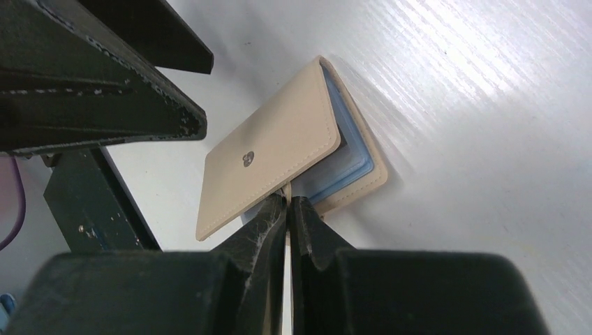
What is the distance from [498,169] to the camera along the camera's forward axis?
0.460 feet

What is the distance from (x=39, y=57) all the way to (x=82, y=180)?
283 mm

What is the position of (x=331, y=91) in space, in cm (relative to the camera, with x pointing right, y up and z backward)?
(2.1, 4.1, -16.4)

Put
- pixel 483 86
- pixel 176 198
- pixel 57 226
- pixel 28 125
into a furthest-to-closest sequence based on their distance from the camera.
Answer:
pixel 57 226, pixel 176 198, pixel 483 86, pixel 28 125

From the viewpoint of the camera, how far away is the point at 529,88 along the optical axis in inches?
5.13

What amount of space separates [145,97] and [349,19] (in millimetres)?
114

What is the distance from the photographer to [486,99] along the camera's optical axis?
13.9 centimetres

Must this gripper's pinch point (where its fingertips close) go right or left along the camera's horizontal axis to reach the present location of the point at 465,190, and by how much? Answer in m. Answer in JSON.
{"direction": "right", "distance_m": 0.088}

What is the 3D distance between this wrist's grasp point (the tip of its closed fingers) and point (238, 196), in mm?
26

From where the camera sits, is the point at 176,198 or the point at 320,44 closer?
the point at 320,44

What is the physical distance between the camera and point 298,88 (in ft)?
0.52

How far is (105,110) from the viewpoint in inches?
4.70

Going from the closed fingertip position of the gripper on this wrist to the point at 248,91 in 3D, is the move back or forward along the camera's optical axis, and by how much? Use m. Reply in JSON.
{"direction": "forward", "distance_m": 0.058}

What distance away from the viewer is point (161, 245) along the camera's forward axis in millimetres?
281

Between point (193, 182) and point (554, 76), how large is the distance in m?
0.23

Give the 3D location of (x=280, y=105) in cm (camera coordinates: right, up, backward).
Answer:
(-0.7, 3.3, -16.3)

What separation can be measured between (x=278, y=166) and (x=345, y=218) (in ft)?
0.21

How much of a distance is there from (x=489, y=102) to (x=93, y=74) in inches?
6.59

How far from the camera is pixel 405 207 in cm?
16.4

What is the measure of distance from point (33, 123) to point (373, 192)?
16.0 cm

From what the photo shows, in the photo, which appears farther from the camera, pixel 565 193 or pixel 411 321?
pixel 565 193

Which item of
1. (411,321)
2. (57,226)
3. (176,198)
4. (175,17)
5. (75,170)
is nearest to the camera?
(411,321)

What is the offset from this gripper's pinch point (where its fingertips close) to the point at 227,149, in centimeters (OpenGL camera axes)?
(-3.8, 2.8, -3.5)

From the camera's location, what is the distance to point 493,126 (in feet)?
0.46

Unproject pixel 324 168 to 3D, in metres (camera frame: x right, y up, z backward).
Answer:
(0.017, -0.001, -0.161)

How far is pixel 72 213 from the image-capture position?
35.7cm

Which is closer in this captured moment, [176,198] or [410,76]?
[410,76]
